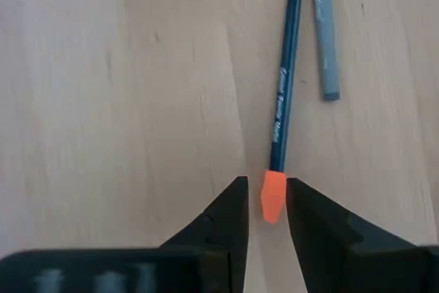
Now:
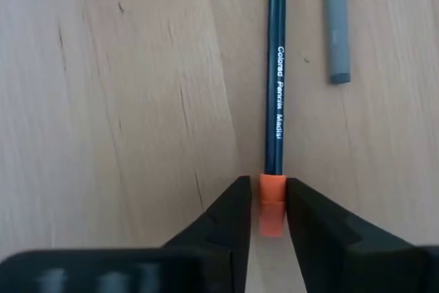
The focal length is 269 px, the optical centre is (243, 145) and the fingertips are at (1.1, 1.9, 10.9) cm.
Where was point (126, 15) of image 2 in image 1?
[161, 42]
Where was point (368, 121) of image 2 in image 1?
[353, 131]
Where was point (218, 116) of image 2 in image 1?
[230, 123]
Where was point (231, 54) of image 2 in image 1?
[242, 74]
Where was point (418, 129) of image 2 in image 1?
[395, 138]
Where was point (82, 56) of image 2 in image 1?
[125, 74]
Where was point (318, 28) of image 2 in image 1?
[313, 56]
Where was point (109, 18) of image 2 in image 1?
[147, 44]
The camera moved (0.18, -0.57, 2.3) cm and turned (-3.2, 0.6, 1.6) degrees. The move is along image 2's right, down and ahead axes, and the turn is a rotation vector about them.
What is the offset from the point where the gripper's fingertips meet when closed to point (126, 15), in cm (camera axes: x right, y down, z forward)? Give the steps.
Match in image 1: (161, 42)
Lens distortion: small
With the camera's turn undone = (161, 42) rotated by (3.2, -0.6, -1.6) degrees = (153, 26)
Shift in x = 153 - 126 = 27 px
Pixels from centre = 153 - 243 = -90 px
Depth = (focal length * move right - pixels from centre * move ahead) / shift = (269 * 0.18 - (-90) * 2.3) / 27 = (48.42 - (-207)) / 27 = 255.42 / 27 = 9.5 cm
Right of the camera = (x - centre x) * depth / focal length = (126 - 243) * 9.5 / 269 = -4.1 cm
Down from the camera = (y - centre y) * depth / focal length = (15 - 145) * 9.5 / 269 = -4.6 cm
From the fingertips = (right, down, depth) - fingertips = (-4.1, -4.6, 9.5) - (1.1, 1.9, 10.9) = (-5.2, -6.5, -1.4) cm
Between the fingers? no
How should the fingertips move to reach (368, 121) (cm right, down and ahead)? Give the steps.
Match in image 1: (353, 131)
Lens distortion: small
With the camera's turn undone = (353, 131) rotated by (3.2, -0.6, -1.6) degrees = (350, 113)
Shift in x = 350 - 368 = -18 px
Pixels from centre = 350 - 243 = 107 px
Depth = (focal length * move right - pixels from centre * move ahead) / shift = (269 * 0.18 - 107 * 2.3) / (-18) = (48.42 - 246.1) / (-18) = -197.68 / (-18) = 11.0 cm
Right of the camera = (x - centre x) * depth / focal length = (368 - 243) * 11.0 / 269 = 5.1 cm
Down from the camera = (y - centre y) * depth / focal length = (121 - 145) * 11.0 / 269 = -1.0 cm
From the fingertips = (right, down, depth) - fingertips = (5.1, -1.0, 11.0) - (1.1, 1.9, 10.9) = (4.0, -2.9, 0.1) cm
Between the fingers? no
